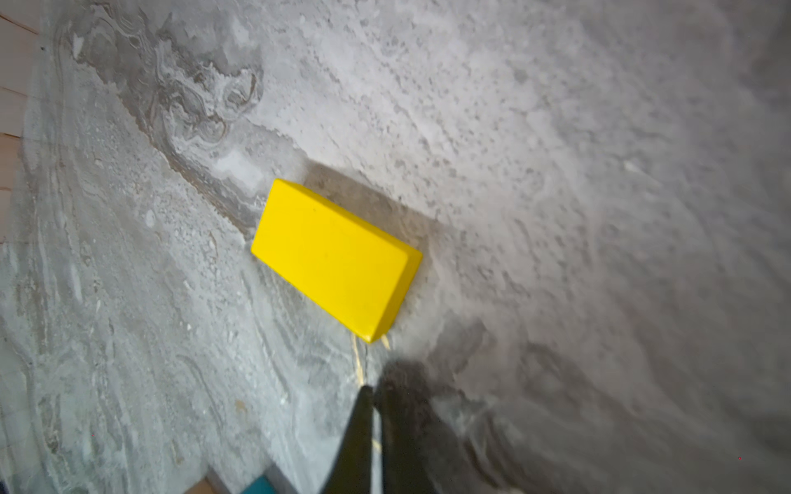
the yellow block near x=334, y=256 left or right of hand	left
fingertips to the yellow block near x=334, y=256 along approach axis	1.6 cm
